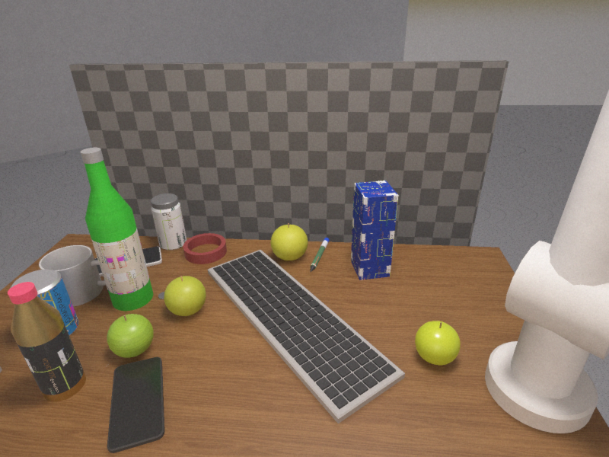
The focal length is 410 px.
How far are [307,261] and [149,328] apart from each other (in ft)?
1.189

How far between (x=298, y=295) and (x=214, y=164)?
20.77 inches

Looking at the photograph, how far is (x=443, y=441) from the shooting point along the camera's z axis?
530 mm

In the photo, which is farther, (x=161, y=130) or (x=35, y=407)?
(x=161, y=130)

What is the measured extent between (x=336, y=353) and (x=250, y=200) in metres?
0.635

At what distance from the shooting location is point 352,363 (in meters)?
0.623

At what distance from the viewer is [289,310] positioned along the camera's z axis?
73.6cm

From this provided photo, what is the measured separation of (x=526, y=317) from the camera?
0.515 meters

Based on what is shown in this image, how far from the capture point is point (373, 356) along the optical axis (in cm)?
63.6

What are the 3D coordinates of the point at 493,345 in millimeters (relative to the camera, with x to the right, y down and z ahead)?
(314, 194, 673)

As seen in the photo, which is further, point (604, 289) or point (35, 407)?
point (35, 407)

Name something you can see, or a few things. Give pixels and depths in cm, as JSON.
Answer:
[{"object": "keyboard", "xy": [307, 334], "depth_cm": 67.9}, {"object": "marker", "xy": [319, 254], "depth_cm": 90.0}, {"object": "jar", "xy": [168, 221], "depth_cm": 90.7}, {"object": "bottle", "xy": [115, 238], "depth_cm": 69.2}]

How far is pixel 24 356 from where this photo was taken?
552mm

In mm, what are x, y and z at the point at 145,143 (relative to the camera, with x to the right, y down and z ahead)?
(-437, -234, 1118)

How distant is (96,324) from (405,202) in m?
0.808

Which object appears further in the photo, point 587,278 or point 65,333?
point 65,333

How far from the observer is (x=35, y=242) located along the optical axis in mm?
2204

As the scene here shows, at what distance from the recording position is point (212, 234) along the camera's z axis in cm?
96.4
